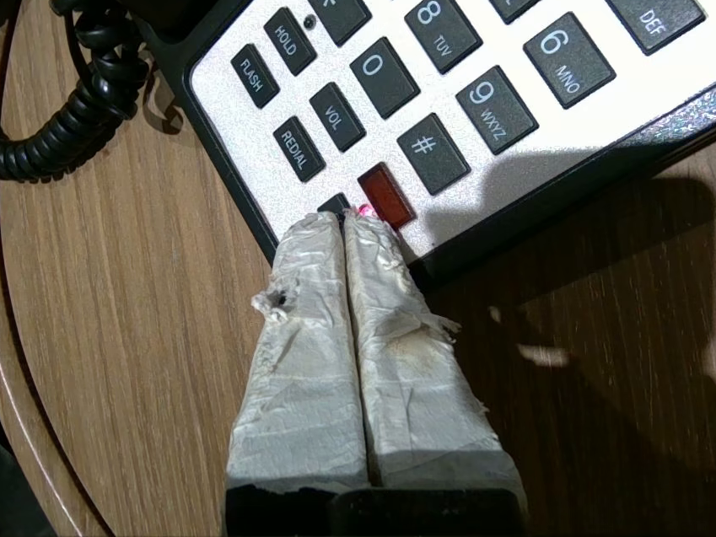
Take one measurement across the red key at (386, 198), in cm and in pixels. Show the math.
Physical size ~ 1.5 cm
Opposite edges: (369, 170), (403, 225)
Apparent size = sqrt((403 - 369)**2 + (225 - 170)**2) = 65 px
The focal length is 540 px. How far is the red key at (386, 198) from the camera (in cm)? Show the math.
Depth = focal length * physical size / apparent size = 540 * 1.5 / 65 = 12.5 cm
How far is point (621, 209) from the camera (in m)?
0.13
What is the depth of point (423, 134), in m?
0.12
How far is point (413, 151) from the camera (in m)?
0.12
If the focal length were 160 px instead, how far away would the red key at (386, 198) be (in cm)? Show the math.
Depth = focal length * physical size / apparent size = 160 * 1.5 / 65 = 3.7 cm
